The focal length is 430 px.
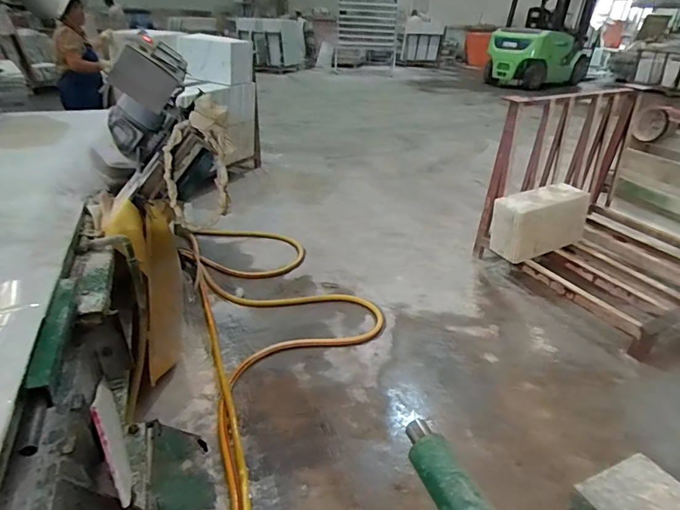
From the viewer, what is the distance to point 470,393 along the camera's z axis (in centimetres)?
178.1

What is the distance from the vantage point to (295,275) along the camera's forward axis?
238.9 cm

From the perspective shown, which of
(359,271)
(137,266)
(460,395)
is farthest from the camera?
(359,271)

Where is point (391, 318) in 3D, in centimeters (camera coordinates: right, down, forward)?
(26.0, 32.2, 215.5)

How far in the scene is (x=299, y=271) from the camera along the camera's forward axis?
241.5 cm

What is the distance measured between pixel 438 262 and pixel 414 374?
885 millimetres

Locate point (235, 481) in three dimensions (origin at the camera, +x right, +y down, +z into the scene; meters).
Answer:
(-0.339, 0.736, 1.384)

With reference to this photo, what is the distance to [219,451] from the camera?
1.495 metres

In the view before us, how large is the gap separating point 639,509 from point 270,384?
1.266 meters

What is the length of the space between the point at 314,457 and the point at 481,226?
5.539 feet

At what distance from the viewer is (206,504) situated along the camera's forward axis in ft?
3.465

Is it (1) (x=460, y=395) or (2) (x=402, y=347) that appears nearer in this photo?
(1) (x=460, y=395)

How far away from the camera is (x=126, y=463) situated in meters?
1.016

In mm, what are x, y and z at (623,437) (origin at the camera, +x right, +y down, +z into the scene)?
(999, 643, 1503)

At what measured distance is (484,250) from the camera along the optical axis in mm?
2685

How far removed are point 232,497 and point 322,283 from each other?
4.070 ft

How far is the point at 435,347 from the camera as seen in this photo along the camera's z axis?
6.592 ft

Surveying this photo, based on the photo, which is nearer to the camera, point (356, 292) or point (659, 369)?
point (659, 369)

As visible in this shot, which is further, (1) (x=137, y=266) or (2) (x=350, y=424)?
(2) (x=350, y=424)

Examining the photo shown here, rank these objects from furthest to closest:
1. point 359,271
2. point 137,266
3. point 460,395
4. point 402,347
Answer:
point 359,271 → point 402,347 → point 460,395 → point 137,266

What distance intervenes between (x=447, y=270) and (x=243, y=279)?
3.865ft

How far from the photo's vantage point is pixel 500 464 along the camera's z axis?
1.585 m

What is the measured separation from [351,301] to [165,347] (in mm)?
929
